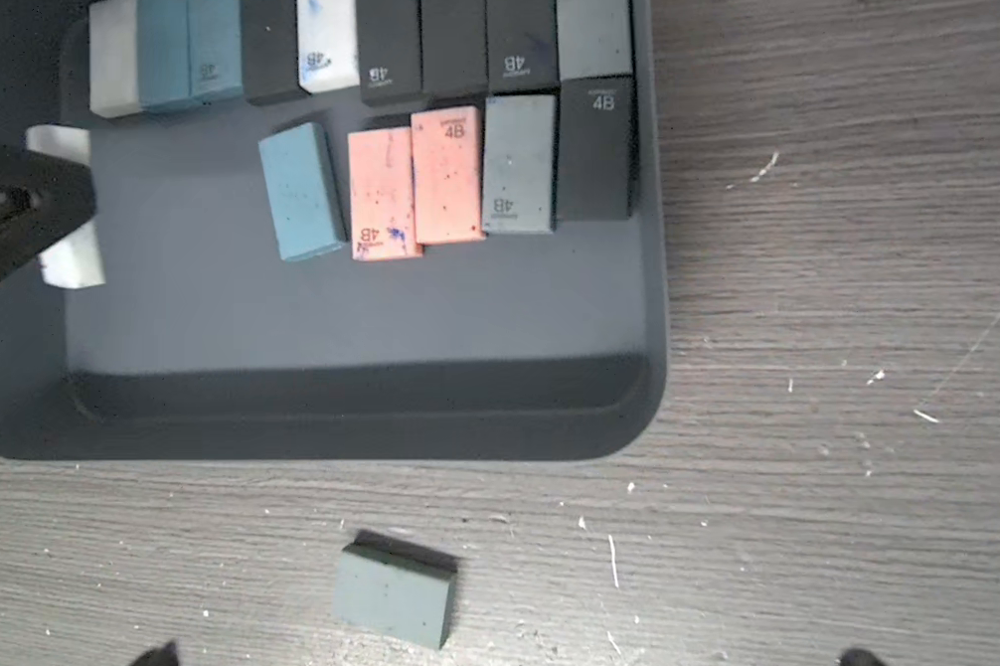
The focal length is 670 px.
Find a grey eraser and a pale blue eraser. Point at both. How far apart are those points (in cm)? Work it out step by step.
Grey eraser: pixel (389, 590), depth ≈ 24.9 cm
Pale blue eraser: pixel (164, 7), depth ≈ 27.5 cm
Offset in the image plane ≈ 23.4 cm
Depth offset = 27.5 − 24.9 = 2.6 cm
Total distance = √(offset in the image plane² + depth offset²) = √(23.4² + 2.6²) = 23.5 cm
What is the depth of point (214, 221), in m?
0.284
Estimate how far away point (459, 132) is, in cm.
24.1
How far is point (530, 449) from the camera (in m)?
0.225
